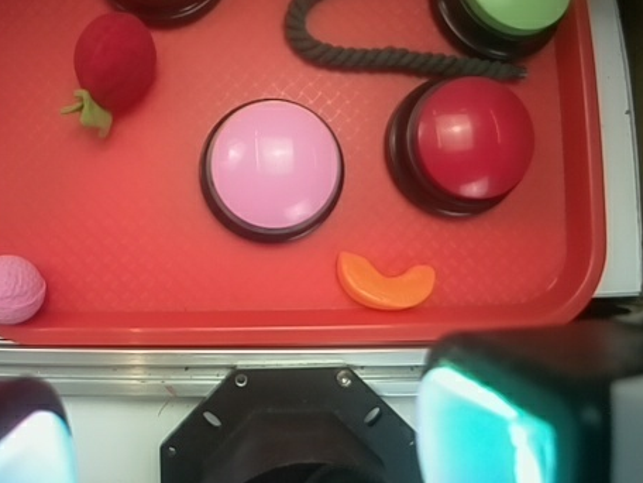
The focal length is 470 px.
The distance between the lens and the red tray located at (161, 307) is 27.7 cm.
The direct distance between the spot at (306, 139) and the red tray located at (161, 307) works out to 13.4 cm.
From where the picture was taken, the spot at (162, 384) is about 27.4 cm away.
